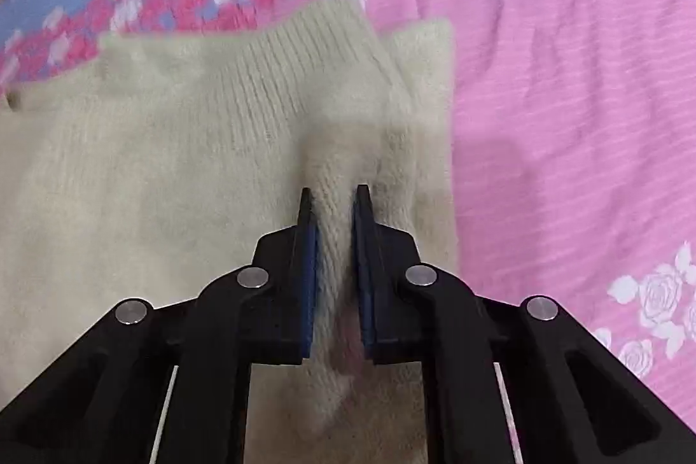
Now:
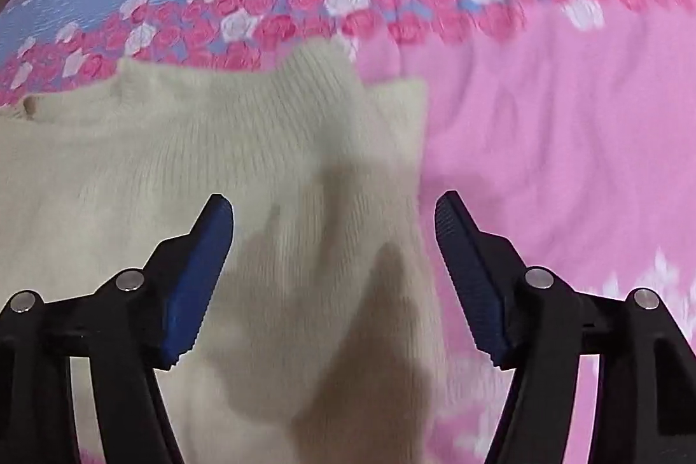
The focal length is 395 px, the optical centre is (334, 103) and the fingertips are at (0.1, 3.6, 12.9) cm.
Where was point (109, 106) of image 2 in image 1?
[92, 87]
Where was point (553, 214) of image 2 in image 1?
[612, 171]
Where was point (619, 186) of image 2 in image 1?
[680, 134]
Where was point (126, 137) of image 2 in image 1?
[110, 117]
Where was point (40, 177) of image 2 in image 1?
[23, 173]
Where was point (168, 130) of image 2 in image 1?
[153, 105]
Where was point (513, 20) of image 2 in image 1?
out of view
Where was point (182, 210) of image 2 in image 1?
[169, 189]
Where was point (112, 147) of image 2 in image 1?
[96, 130]
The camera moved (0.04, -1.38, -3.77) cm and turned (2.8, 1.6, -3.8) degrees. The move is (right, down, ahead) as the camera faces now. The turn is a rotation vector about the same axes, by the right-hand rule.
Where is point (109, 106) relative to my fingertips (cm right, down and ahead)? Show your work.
In image 1: (92, 87)
Lens distortion: too large to triangulate
Estimated depth ≈ 27.6 cm
Right of the camera ≈ -17.8 cm
Down from the camera ≈ 0.3 cm
Offset = (right, down, depth) − fingertips = (-17.8, 0.3, 27.6) − (0.1, 3.6, 12.9) = (-17.9, -3.3, 14.7) cm
Is that point where the fingertips would close? no
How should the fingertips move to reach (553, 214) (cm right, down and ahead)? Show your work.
In image 1: (612, 171)
Lens distortion: too large to triangulate
Estimated depth ≈ 17.6 cm
Right of the camera ≈ 11.3 cm
Down from the camera ≈ 5.8 cm
Offset = (right, down, depth) − fingertips = (11.3, 5.8, 17.6) − (0.1, 3.6, 12.9) = (11.2, 2.2, 4.7) cm
Is that point where the fingertips would close? no
